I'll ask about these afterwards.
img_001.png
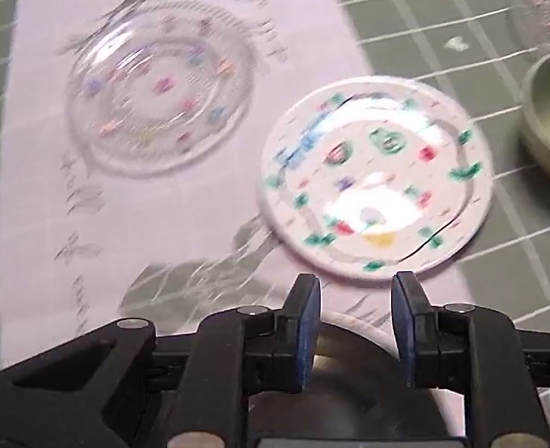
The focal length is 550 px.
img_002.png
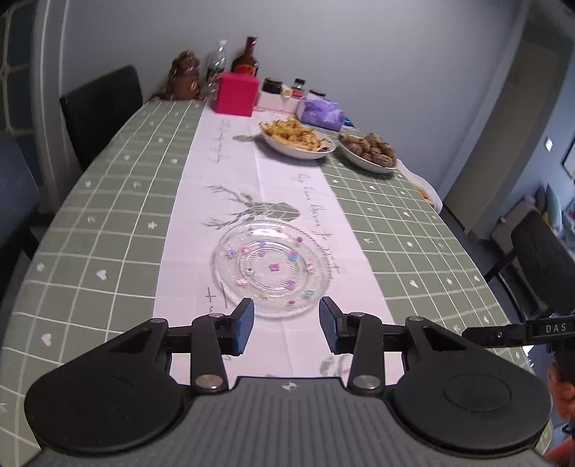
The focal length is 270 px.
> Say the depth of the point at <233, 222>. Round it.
16 inches
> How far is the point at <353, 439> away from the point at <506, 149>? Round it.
111 inches
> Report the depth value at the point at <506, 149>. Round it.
70 inches
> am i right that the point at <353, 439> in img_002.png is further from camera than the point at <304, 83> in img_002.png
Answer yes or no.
no
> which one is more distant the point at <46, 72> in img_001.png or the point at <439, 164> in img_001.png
the point at <46, 72> in img_001.png
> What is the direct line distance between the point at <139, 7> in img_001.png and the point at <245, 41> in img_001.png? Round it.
5 inches
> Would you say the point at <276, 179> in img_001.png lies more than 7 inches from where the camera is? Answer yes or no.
yes
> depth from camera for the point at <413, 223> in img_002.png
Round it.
22 inches
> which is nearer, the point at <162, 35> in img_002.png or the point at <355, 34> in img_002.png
the point at <162, 35> in img_002.png
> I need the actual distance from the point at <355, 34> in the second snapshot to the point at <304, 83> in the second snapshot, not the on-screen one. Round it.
13 inches
